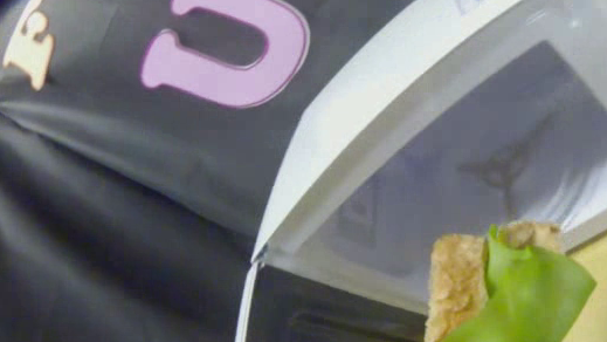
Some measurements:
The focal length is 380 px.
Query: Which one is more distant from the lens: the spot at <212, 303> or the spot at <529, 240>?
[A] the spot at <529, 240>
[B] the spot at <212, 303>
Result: [B] the spot at <212, 303>
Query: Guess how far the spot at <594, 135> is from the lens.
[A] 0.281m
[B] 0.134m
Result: [A] 0.281m
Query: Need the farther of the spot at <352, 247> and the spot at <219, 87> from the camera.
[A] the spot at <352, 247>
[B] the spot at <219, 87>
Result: [B] the spot at <219, 87>
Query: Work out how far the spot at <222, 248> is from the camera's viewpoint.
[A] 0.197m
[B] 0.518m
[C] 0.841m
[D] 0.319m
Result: [C] 0.841m
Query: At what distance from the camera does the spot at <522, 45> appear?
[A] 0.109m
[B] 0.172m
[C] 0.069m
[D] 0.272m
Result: [B] 0.172m
